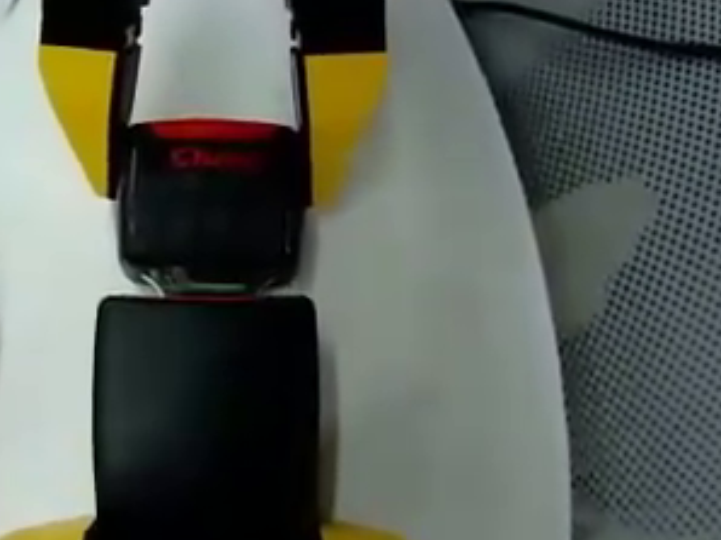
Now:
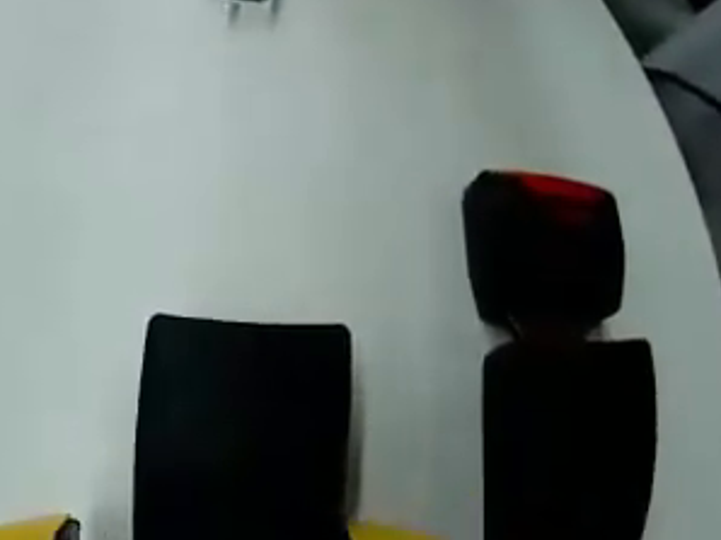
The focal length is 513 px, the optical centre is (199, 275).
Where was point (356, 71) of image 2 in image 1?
hidden
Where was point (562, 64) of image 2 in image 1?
hidden
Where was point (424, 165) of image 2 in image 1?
hidden
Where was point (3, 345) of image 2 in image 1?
out of view
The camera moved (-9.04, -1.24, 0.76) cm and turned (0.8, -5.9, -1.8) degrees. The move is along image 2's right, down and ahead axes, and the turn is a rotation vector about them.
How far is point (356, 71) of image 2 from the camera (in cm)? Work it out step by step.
In image 1: hidden, so can't triangulate
Estimated depth: about 18.1 cm
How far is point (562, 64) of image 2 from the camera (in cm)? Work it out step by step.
In image 1: hidden, so can't triangulate
Estimated depth: about 17.7 cm
